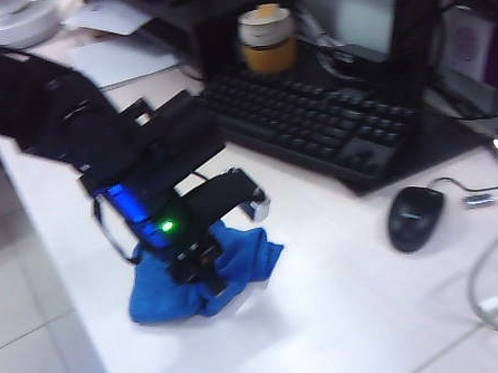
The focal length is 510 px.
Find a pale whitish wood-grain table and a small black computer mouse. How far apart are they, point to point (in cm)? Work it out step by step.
Pale whitish wood-grain table: at (370, 362), depth ≈ 51.0 cm
Small black computer mouse: at (414, 216), depth ≈ 59.9 cm
Gap across the image ≈ 16.8 cm
Depth gap = 59.9 − 51.0 = 8.9 cm
Total distance = √(gap across the image² + depth gap²) = √(16.8² + 8.9²) = 19.0 cm
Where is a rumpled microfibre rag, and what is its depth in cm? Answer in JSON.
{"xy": [166, 296], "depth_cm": 55.4}
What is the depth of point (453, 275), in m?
0.57
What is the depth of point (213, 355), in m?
0.53
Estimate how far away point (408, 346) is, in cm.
51.7
